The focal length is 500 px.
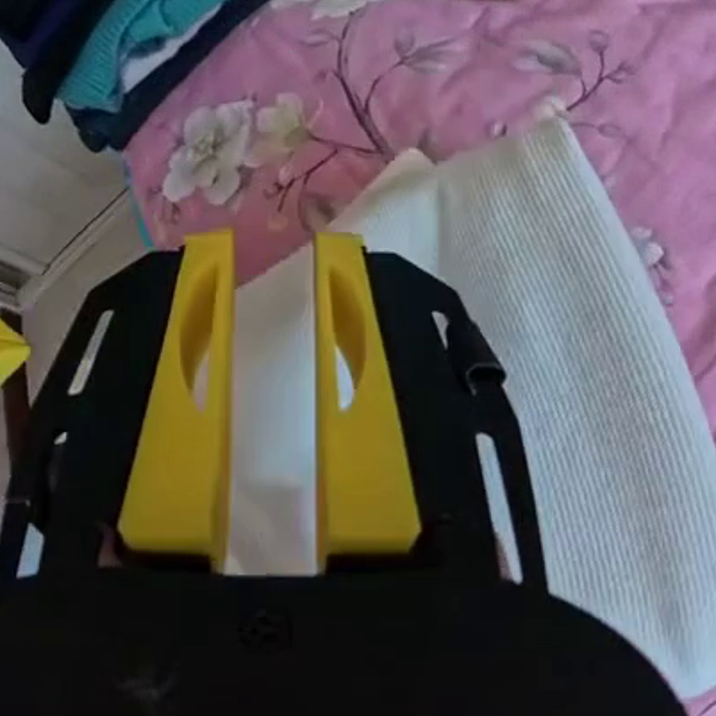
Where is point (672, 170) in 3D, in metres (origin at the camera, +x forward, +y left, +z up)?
(0.363, -0.273, 0.139)

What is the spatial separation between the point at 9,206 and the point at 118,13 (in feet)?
5.042

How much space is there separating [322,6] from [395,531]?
2.276ft

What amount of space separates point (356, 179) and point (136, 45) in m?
0.378

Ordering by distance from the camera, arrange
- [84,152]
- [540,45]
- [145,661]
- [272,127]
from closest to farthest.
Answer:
[145,661] → [540,45] → [272,127] → [84,152]

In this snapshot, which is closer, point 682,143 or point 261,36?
point 682,143

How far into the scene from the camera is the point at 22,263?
188.3 centimetres

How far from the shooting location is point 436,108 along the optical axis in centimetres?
45.8

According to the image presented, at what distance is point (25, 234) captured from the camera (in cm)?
175.4

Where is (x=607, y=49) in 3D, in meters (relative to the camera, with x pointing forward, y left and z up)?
(0.395, -0.258, 0.278)

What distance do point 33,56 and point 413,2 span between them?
533 mm

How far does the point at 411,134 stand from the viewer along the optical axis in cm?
46.3

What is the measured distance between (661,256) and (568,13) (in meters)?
0.279

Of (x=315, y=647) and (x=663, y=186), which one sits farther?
(x=663, y=186)

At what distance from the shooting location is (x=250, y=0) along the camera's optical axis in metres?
0.609

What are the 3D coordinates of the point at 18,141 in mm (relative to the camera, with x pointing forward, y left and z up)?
(1386, 1212, 728)

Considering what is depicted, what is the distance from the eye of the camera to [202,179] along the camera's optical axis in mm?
582

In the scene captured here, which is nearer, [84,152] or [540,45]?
[540,45]

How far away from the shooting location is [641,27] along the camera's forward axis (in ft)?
1.257

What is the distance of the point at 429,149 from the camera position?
451 mm

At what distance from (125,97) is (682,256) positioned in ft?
2.450

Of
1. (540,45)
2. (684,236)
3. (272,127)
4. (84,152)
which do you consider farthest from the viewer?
(84,152)

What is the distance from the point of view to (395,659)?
0.052 m
